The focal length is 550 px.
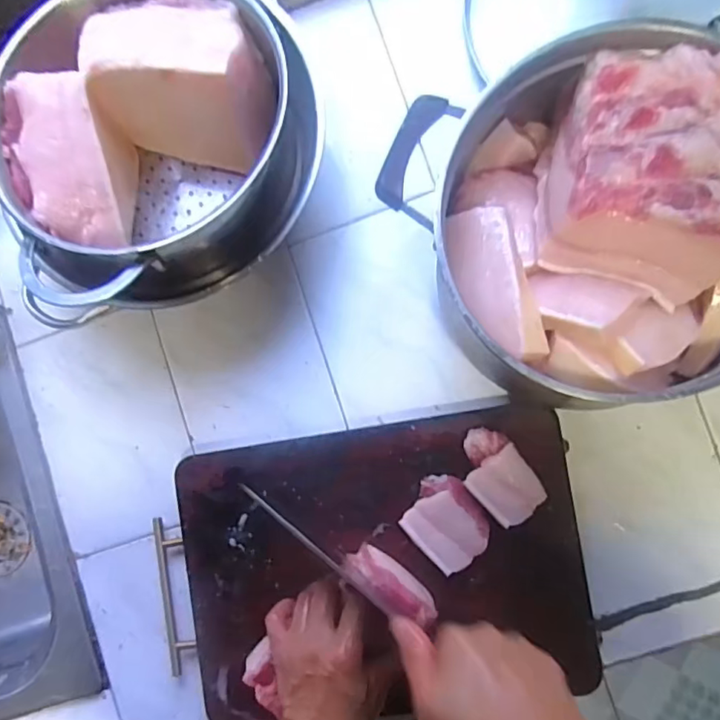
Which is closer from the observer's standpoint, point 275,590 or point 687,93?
point 687,93

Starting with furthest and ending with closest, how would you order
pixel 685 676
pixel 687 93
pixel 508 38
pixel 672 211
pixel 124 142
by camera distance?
pixel 685 676 → pixel 508 38 → pixel 124 142 → pixel 687 93 → pixel 672 211

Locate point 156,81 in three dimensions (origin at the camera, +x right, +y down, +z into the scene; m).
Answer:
(-0.172, -0.225, 0.496)

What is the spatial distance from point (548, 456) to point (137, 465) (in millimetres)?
382

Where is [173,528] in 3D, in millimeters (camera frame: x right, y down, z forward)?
(-181, 165, 502)

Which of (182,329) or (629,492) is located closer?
(629,492)

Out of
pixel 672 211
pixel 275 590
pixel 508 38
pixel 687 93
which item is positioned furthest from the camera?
pixel 508 38

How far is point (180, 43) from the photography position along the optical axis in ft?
1.577

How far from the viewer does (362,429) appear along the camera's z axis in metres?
0.485

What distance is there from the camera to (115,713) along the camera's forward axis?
0.474m

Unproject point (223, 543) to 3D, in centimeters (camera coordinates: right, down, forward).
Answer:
(-12.5, 17.1, 47.4)

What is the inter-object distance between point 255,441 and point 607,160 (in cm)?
35.5

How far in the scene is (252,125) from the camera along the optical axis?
1.719 ft

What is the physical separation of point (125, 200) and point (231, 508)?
0.959 ft

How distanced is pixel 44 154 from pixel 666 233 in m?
0.472

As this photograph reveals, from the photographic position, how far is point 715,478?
18.63 inches

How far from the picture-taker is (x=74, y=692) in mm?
475

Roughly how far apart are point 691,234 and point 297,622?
372 mm

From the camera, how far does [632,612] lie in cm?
45.8

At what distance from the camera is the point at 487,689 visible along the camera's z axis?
0.284 m

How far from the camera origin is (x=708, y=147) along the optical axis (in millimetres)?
373

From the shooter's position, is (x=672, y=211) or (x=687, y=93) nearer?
(x=672, y=211)

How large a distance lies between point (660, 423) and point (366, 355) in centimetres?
26.5
